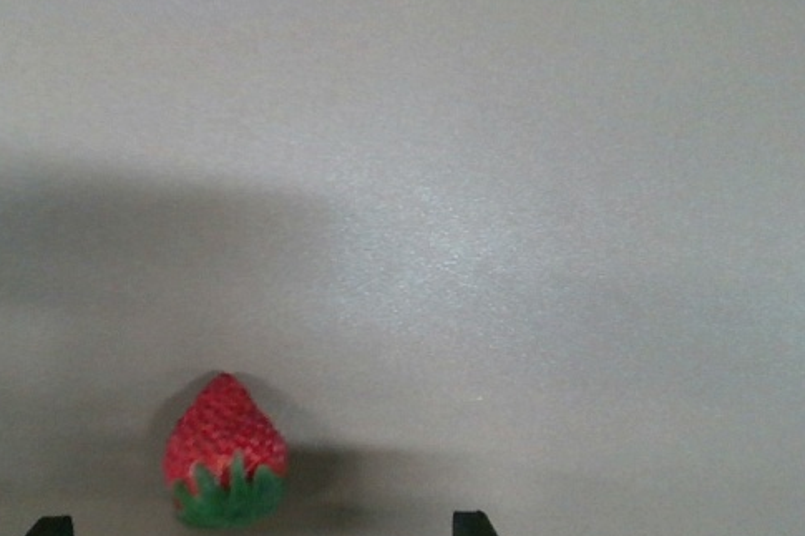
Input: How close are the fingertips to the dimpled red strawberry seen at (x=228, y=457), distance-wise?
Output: 2.3 centimetres
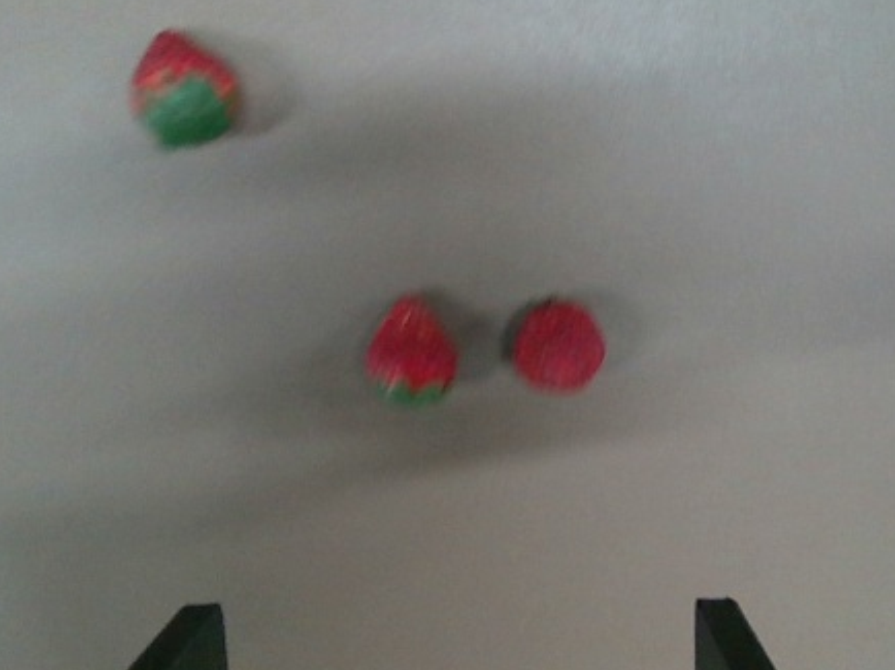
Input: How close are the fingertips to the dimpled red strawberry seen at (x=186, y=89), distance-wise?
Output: 18.2 centimetres
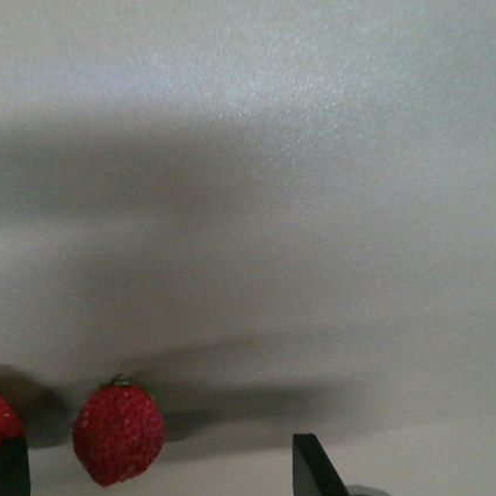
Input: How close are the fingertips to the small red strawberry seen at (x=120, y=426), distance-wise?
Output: 1.9 centimetres
